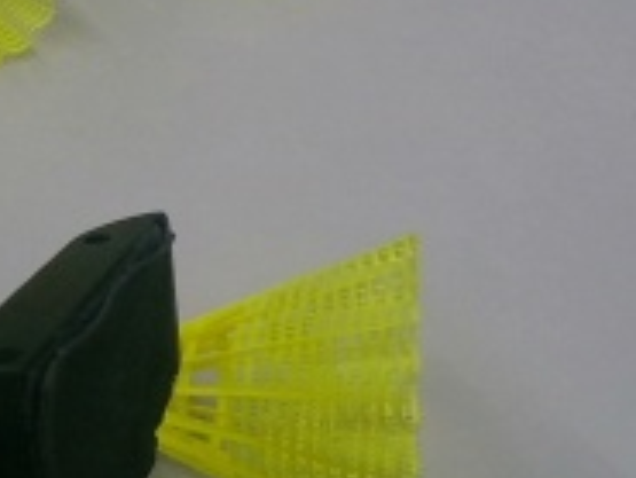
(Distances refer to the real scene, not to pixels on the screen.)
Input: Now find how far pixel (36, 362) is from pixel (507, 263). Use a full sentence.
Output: Between pixel (507, 263) and pixel (36, 362), the distance is 0.176 meters.
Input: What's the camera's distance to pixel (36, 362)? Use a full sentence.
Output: The depth of pixel (36, 362) is 0.066 meters.
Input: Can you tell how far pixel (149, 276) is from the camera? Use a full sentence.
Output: Measured from the camera, pixel (149, 276) is 0.088 meters away.
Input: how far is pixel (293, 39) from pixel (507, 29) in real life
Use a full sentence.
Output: The direct distance between pixel (507, 29) and pixel (293, 39) works out to 0.100 meters.
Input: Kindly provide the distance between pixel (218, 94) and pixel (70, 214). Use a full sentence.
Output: Measured in 3D, the distance from pixel (218, 94) to pixel (70, 214) is 0.070 meters.
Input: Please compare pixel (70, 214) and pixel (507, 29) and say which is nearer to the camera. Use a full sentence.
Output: Checking pixel (70, 214) against pixel (507, 29), the one with less depth is pixel (70, 214).
